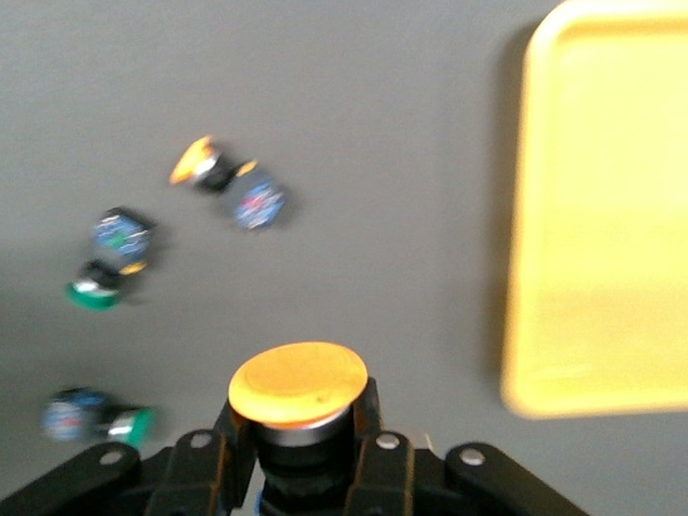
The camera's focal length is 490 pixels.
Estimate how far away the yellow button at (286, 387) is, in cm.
13.8
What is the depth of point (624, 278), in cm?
41.7
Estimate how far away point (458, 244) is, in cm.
40.7
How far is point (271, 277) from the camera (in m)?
0.412
